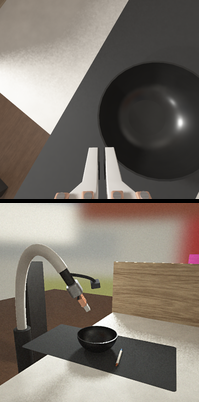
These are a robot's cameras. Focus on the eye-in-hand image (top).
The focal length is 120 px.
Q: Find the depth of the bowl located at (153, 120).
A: Around 25.9 centimeters.
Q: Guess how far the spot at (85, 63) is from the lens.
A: 31.1 centimeters.
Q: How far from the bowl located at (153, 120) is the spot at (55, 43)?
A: Roughly 31.3 centimeters.
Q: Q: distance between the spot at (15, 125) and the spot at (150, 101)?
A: ~141.4 centimeters
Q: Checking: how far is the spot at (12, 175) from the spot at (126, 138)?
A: It's about 143.8 centimeters.
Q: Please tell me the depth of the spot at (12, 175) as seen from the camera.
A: 117.8 centimeters, roughly.
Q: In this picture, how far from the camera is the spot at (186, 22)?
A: Its depth is about 28.5 centimeters.
